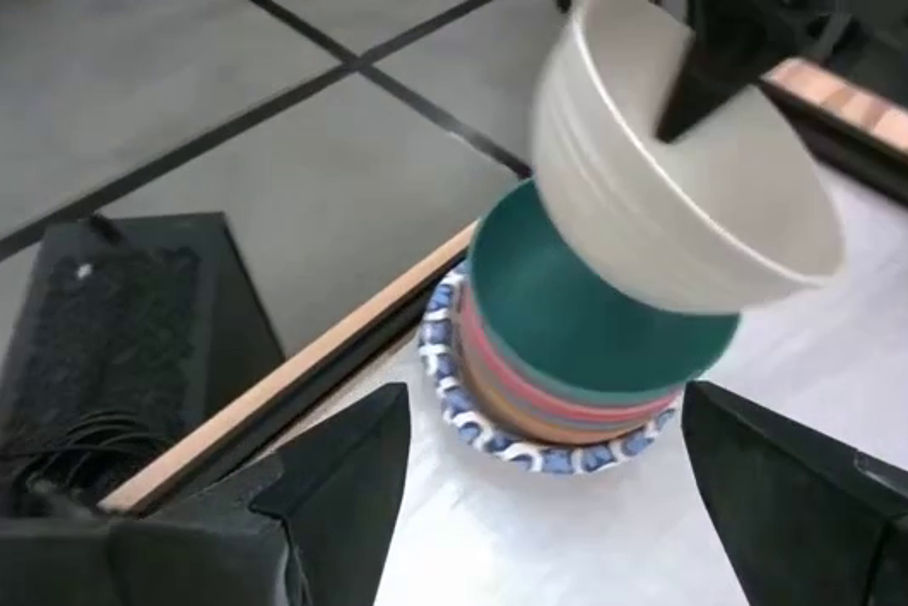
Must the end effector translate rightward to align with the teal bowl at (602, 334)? yes
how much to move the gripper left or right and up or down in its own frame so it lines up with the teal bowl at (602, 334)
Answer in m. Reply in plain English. Go 0.046 m right and 0.057 m down.
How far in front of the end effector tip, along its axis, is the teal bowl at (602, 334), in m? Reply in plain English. Around 0.177 m to go.
